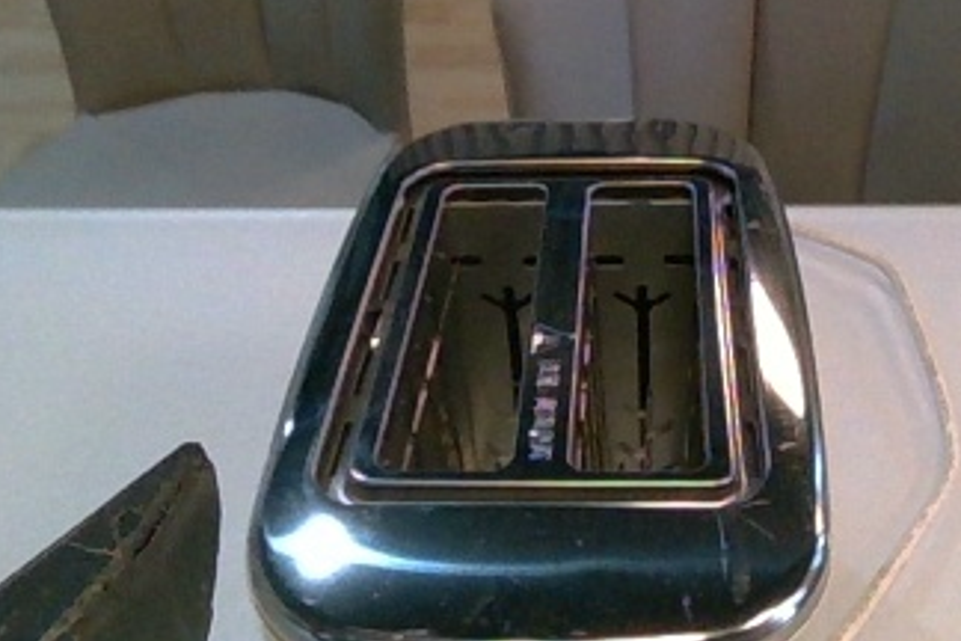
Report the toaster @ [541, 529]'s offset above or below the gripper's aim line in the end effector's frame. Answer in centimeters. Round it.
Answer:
14 centimeters down
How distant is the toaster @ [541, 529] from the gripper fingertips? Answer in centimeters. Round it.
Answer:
~20 centimeters
